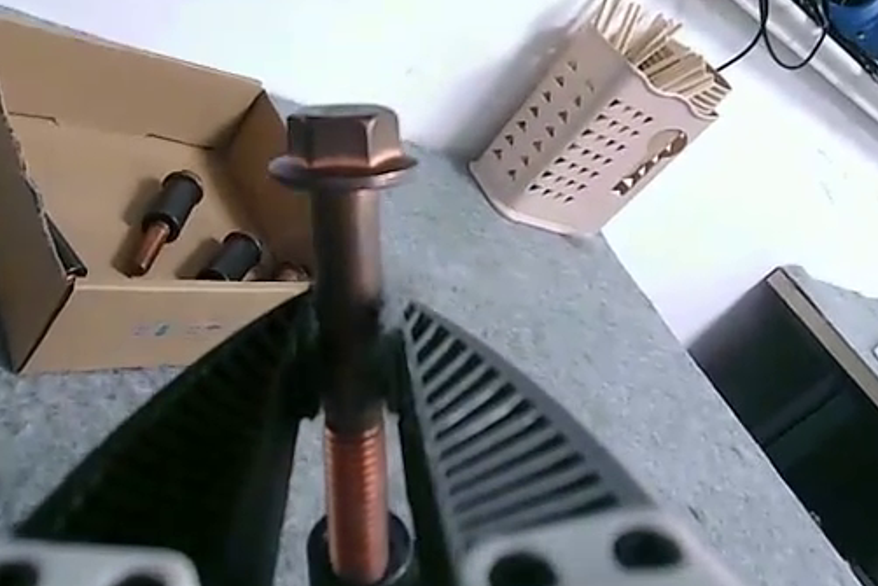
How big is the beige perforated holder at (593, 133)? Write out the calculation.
Real span ≈ 16.2 cm
Edges: (530, 223), (642, 74)
Apparent span = √((642 - 530)² + (223 - 74)²) = 186 px
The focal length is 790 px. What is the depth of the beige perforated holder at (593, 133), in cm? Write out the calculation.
Depth = focal length · real span / apparent span = 790 · 16.2 / 186 = 68.8 cm
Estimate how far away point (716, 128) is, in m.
0.892
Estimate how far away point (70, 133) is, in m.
0.394
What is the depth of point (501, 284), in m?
0.574
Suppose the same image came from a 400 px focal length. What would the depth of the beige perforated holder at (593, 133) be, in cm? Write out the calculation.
Depth = focal length · real span / apparent span = 400 · 16.2 / 186 = 34.8 cm
